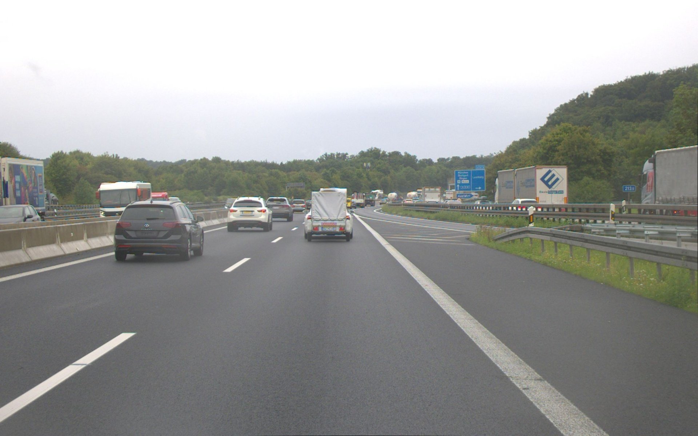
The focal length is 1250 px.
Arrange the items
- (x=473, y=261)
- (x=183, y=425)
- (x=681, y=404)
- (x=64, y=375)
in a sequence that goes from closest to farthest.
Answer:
1. (x=183, y=425)
2. (x=681, y=404)
3. (x=64, y=375)
4. (x=473, y=261)

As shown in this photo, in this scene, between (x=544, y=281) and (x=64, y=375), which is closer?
(x=64, y=375)

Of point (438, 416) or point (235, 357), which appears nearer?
point (438, 416)

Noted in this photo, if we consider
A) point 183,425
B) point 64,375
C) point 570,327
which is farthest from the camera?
point 570,327

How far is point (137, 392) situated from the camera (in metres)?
9.90

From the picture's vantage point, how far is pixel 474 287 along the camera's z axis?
21.3m

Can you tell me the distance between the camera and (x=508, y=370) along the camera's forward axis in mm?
11099

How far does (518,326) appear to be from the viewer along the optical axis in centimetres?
1517

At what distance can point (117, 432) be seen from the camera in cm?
822

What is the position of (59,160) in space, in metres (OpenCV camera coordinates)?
(-15.65, -2.88, 67.95)

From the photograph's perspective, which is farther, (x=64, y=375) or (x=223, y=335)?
(x=223, y=335)

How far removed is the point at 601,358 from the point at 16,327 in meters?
6.95

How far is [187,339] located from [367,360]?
8.18 feet

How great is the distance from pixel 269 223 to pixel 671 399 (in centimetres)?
4772

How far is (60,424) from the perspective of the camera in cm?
843

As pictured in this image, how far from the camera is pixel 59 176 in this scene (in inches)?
2671

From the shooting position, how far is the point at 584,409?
29.7 ft

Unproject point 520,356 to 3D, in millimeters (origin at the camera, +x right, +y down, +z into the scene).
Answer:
(1696, 1386, 12135)

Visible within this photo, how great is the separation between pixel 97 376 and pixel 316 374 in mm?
1869

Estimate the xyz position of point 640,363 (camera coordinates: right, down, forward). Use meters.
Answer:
(2.76, 1.41, 11.73)

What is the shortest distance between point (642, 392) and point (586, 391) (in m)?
0.47

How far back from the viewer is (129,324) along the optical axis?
15329 millimetres

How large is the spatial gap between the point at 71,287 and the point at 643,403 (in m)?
13.4
